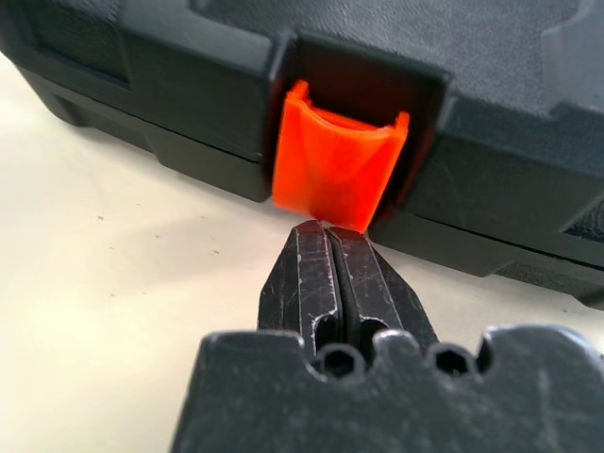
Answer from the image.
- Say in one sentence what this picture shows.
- It shows dark gripper fingers close to the orange latch of a black plastic case resting on a pale surface.
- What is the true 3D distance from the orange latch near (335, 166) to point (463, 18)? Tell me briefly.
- Around 1.7 inches.
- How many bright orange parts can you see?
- I can see one bright orange part.
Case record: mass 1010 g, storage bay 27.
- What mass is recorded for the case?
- The recorded mass of the case is 1010 g.
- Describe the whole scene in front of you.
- A black, textured plastic case with an orange latch lies across the top of the view on a pale surface. My dark gripper fingers point towards the latch from the bottom of the view, and a few small dark specks are scattered on the surface.
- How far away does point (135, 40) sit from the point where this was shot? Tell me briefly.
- Looks like 3.1 inches.
